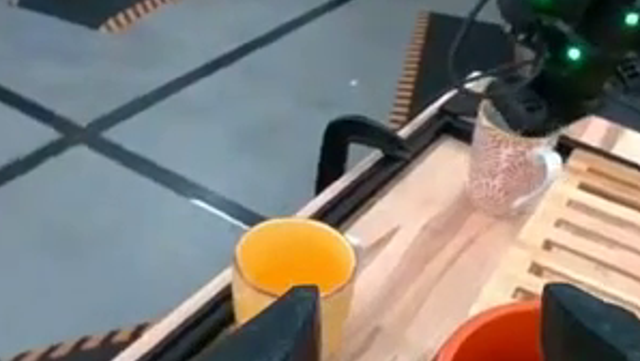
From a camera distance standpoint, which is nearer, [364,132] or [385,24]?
[364,132]

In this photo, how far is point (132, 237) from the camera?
1.977 metres

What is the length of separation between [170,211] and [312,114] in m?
0.781

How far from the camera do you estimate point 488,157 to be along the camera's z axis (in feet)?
2.347

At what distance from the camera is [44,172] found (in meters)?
2.203

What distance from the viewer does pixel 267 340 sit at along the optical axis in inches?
3.27

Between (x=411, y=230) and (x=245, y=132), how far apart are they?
187.0 cm

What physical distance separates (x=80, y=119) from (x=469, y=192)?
2.009 m

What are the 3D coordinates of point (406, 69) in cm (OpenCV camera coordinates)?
(38.9, -48.9, 307.5)

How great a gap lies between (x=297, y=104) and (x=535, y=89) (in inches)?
83.85

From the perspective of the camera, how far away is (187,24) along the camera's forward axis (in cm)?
325.6

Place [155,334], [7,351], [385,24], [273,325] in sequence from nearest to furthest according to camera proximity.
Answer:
[273,325] → [155,334] → [7,351] → [385,24]

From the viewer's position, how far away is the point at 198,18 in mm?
3312

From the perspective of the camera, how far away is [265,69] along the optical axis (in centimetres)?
295.4

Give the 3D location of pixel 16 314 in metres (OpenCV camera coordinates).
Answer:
(-0.725, 0.323, 1.709)

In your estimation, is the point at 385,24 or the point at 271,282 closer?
the point at 271,282

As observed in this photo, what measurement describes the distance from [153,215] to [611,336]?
205.5 cm

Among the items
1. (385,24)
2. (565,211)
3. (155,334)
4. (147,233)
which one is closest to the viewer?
(565,211)

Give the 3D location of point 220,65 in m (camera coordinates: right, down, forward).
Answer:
(-0.409, -0.475, 2.934)

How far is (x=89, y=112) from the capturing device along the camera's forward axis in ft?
8.282

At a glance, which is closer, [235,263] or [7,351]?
[235,263]

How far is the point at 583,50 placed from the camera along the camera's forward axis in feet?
1.958

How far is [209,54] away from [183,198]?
1.050 meters
